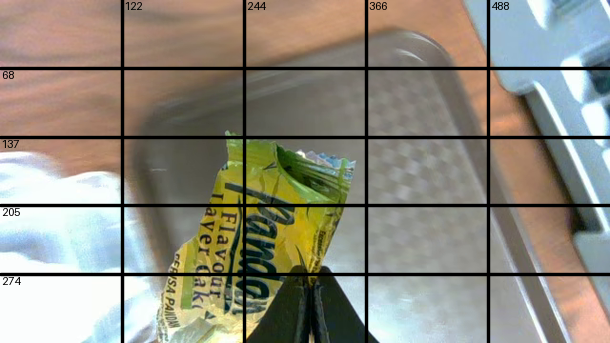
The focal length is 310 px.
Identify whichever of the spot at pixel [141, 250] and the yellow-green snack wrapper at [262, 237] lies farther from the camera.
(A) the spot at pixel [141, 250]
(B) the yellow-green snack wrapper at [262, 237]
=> (A) the spot at pixel [141, 250]
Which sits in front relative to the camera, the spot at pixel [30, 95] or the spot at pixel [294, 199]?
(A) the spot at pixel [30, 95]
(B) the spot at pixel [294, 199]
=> (B) the spot at pixel [294, 199]
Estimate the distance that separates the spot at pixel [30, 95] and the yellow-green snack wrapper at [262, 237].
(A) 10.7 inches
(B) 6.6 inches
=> (A) 10.7 inches
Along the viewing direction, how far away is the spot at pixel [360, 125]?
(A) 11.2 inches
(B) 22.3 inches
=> (A) 11.2 inches
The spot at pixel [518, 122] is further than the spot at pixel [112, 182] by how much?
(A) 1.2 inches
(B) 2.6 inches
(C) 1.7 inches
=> (B) 2.6 inches
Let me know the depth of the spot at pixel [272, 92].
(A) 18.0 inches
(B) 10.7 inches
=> (B) 10.7 inches
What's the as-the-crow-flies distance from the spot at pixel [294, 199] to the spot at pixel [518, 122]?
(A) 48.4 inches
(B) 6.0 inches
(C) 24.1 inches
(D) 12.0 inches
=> (D) 12.0 inches
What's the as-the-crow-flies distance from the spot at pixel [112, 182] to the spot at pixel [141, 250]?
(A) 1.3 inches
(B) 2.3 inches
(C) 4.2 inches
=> (B) 2.3 inches
